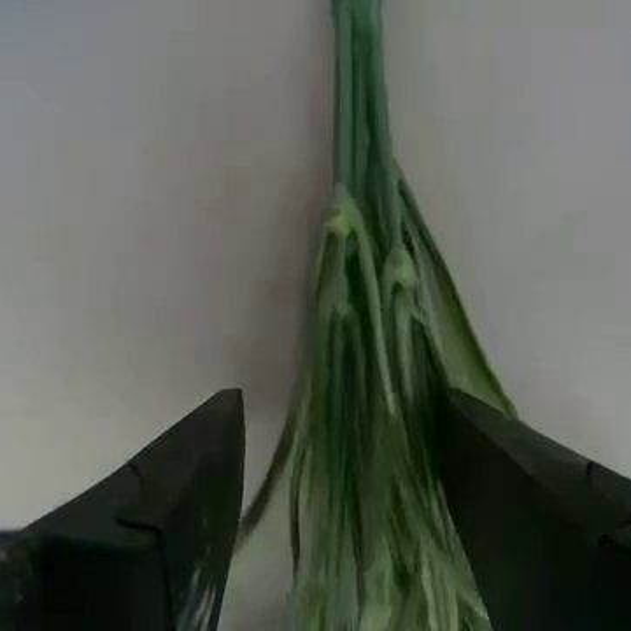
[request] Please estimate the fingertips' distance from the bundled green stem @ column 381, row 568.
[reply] roughly 33 millimetres
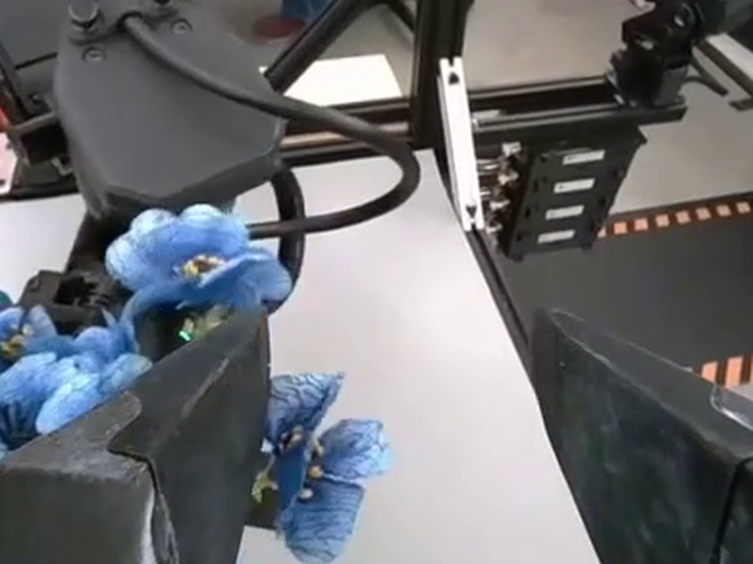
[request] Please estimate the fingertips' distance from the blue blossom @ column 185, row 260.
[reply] roughly 61 millimetres
